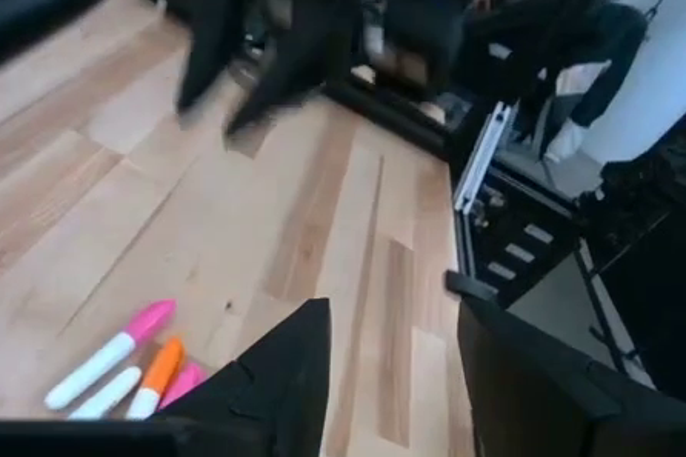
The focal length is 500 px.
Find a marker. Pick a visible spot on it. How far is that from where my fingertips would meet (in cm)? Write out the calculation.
Where the fingertips would meet: pixel (400, 322), depth ≈ 11.0 cm
Marker: pixel (146, 322), depth ≈ 28.7 cm
Ahead = object depth − fingertip depth = 28.7 − 11.0 = 17.7 cm
Right of the fingertips ≈ -12.9 cm
Down from the fingertips ≈ 3.1 cm
Straight-line distance = √(ahead² + right² + down²) = √(17.7² + (-12.9)² + 3.1²) = 22.1 cm
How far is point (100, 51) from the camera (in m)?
0.47
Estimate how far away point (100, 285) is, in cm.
29.9
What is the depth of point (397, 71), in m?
0.27
